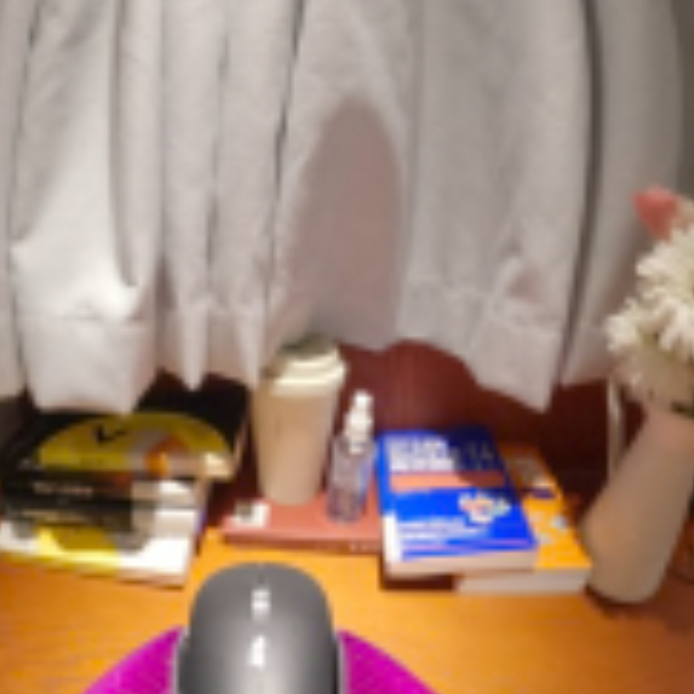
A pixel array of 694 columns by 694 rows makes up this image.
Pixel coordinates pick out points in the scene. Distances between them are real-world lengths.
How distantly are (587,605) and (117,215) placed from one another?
21.82 inches

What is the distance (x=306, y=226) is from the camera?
1.244 ft

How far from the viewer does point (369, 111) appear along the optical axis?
35.6 centimetres

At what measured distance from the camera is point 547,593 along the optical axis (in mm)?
443

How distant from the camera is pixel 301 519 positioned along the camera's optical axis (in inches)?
19.10

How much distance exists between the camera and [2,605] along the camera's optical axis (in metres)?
0.342

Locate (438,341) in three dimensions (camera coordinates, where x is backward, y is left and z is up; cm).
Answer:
(-53.9, -10.0, 0.9)

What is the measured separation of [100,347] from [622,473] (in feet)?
1.609

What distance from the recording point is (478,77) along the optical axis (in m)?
0.430

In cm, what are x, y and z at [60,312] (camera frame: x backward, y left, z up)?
(-31.0, 19.6, 3.1)

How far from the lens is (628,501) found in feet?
1.400

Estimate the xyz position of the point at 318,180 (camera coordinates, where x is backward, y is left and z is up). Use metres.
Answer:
(-0.365, 0.017, 0.126)

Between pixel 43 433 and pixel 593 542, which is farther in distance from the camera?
pixel 43 433

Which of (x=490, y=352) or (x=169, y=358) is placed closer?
(x=169, y=358)

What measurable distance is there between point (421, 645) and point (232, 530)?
217mm

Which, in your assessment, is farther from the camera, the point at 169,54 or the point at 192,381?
the point at 192,381

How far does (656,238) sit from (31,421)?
2.297 ft

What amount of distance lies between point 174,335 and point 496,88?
36.9 centimetres

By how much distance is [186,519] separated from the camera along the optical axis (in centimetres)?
42.8

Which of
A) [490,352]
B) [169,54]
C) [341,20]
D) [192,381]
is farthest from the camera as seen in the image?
[490,352]

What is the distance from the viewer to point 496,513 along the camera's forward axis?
46.9cm

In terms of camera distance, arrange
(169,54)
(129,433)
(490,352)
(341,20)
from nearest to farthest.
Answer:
(169,54) < (341,20) < (490,352) < (129,433)

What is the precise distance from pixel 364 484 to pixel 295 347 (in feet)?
0.480
